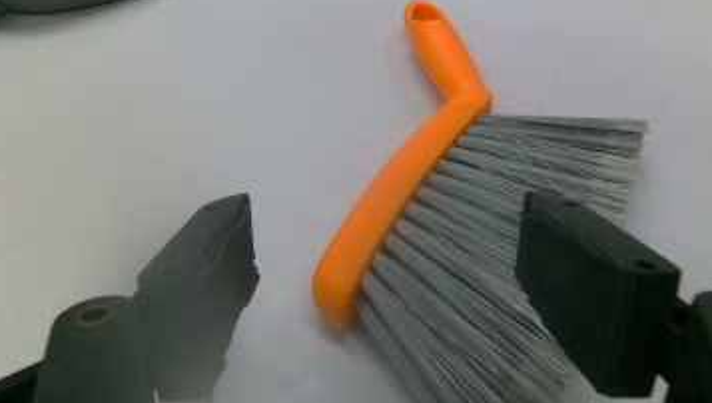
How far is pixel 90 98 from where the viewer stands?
9.33 inches

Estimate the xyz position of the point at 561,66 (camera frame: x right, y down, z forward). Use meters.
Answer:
(0.105, -0.069, 0.222)

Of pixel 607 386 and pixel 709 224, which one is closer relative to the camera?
pixel 607 386

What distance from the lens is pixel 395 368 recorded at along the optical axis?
0.418 feet

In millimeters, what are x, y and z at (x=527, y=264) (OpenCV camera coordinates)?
(37, 13, 93)

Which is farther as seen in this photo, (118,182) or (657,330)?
(118,182)

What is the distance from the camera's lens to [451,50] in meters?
0.22

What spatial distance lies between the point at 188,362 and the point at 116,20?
31.7cm

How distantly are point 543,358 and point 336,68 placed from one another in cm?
18.3

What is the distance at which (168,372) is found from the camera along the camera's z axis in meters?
0.07

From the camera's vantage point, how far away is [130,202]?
18.0 centimetres

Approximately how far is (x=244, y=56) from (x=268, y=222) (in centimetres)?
13.2

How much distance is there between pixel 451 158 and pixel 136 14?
26.5 cm

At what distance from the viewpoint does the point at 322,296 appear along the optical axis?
0.13m

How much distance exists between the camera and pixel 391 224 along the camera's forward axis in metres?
0.15

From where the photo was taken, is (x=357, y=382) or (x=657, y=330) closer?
(x=657, y=330)

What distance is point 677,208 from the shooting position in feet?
0.52

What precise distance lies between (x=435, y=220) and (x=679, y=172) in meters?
0.10

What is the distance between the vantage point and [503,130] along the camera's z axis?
182 millimetres

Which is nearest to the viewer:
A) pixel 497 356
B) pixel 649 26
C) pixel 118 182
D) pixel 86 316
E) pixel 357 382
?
pixel 86 316

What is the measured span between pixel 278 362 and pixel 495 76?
0.17 metres

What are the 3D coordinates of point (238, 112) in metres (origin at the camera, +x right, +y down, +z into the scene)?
(-0.059, -0.045, 0.217)

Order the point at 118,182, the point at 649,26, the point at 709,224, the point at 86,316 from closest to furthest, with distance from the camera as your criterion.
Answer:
the point at 86,316 → the point at 709,224 → the point at 118,182 → the point at 649,26
